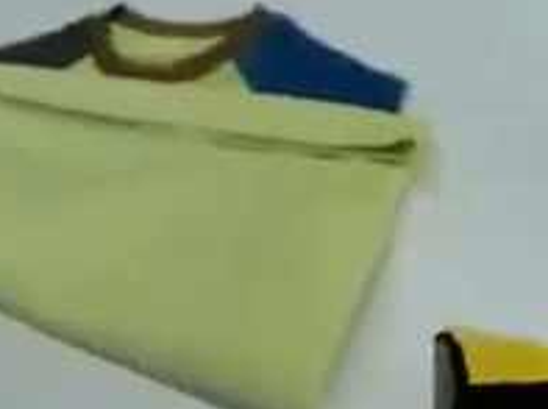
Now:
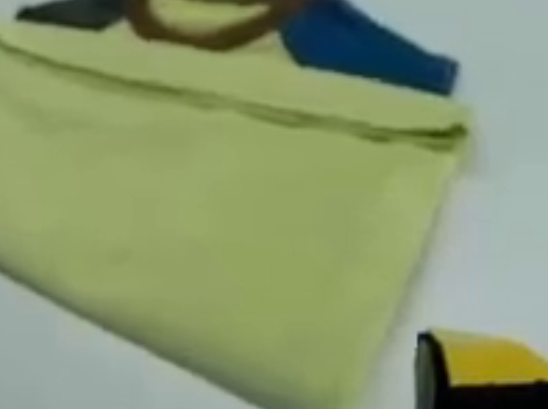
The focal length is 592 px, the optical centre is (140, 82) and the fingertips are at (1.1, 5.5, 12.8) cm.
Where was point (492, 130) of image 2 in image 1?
[444, 142]
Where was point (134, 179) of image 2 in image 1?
[103, 208]
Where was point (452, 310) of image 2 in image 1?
[416, 315]
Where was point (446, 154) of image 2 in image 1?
[398, 168]
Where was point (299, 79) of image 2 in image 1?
[254, 105]
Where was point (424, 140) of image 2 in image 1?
[376, 155]
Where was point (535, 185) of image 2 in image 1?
[488, 192]
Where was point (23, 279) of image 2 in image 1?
[5, 308]
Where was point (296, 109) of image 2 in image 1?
[252, 134]
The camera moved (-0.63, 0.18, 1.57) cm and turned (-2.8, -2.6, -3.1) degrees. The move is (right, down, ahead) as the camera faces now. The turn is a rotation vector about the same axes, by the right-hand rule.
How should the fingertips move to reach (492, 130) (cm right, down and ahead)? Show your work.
Same point in image 1: (444, 142)
Lens distortion: too large to triangulate
Depth ≈ 24.3 cm
Right of the camera ≈ 16.6 cm
Down from the camera ≈ 2.3 cm
From the fingertips = (right, down, depth) - fingertips = (16.6, 2.3, 24.3) - (1.1, 5.5, 12.8) = (15.5, -3.2, 11.5) cm
Between the fingers? no
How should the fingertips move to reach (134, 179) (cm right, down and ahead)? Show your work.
Same point in image 1: (103, 208)
Lens distortion: too large to triangulate
Depth ≈ 30.6 cm
Right of the camera = (x - centre x) * depth / focal length = (134 - 140) * 30.6 / 592 = -0.3 cm
Down from the camera = (y - centre y) * depth / focal length = (179 - 82) * 30.6 / 592 = 5.0 cm
From the fingertips = (right, down, depth) - fingertips = (-0.3, 5.0, 30.6) - (1.1, 5.5, 12.8) = (-1.4, -0.5, 17.8) cm
Between the fingers? no
